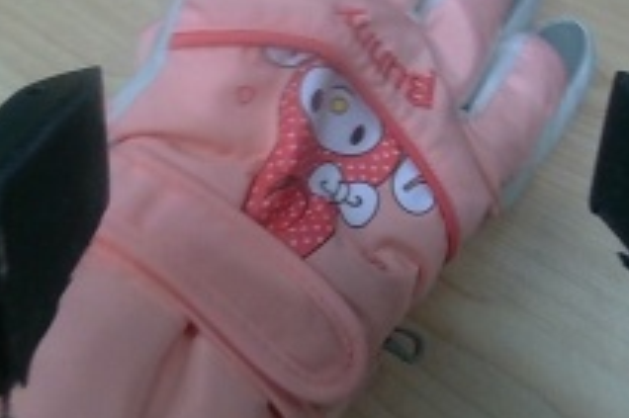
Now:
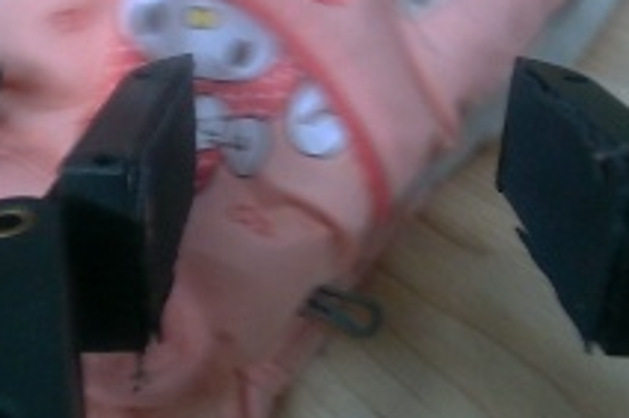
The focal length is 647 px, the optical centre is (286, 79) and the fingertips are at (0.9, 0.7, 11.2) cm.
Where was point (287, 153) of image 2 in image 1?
[390, 210]
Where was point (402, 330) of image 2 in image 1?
[427, 362]
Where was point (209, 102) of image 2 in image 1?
[333, 169]
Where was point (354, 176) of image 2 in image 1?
[438, 229]
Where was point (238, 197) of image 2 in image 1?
[353, 242]
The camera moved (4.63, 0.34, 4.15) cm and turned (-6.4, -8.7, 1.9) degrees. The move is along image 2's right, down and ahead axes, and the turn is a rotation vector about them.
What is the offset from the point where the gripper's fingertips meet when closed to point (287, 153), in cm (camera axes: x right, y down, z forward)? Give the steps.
Match in image 1: (390, 210)
Lens distortion: small
With the camera's turn undone = (390, 210) rotated by (6.4, 8.7, -1.9) degrees = (495, 134)
Shift in x = 495 − 287 = 208 px
Pixels from centre = 495 − 286 = 209 px
Depth = (focal length × move right − pixels from centre × move ahead) / shift = (647 × 4.63 − 209 × 4.15) / 208 = (2995.61 − 867.35) / 208 = 2128.26 / 208 = 10.2 cm
Right of the camera = (x − centre x) × depth / focal length = (287 − 286) × 10.2 / 647 = 0.0 cm
Down from the camera = (y − centre y) × depth / focal length = (153 − 79) × 10.2 / 647 = 1.2 cm
From the fingertips = (right, down, depth) − fingertips = (0.0, 1.2, 10.2) − (0.9, 0.7, 11.2) = (-0.9, 0.5, -1.0) cm
If I closed now, would that point be between the fingertips? yes
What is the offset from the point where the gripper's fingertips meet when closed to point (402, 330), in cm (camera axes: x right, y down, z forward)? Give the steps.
Match in image 1: (427, 362)
Lens distortion: small
With the camera's turn undone = (427, 362) rotated by (6.4, 8.7, -1.9) degrees = (534, 284)
Shift in x = 534 − 402 = 132 px
Pixels from centre = 534 − 286 = 248 px
Depth = (focal length × move right − pixels from centre × move ahead) / shift = (647 × 4.63 − 248 × 4.15) / 132 = (2995.61 − 1029.2) / 132 = 1966.41 / 132 = 14.9 cm
Right of the camera = (x − centre x) × depth / focal length = (402 − 286) × 14.9 / 647 = 2.7 cm
Down from the camera = (y − centre y) × depth / focal length = (330 − 79) × 14.9 / 647 = 5.8 cm
From the fingertips = (right, down, depth) − fingertips = (2.7, 5.8, 14.9) − (0.9, 0.7, 11.2) = (1.8, 5.1, 3.7) cm
If I closed now, would that point be between the fingertips? no
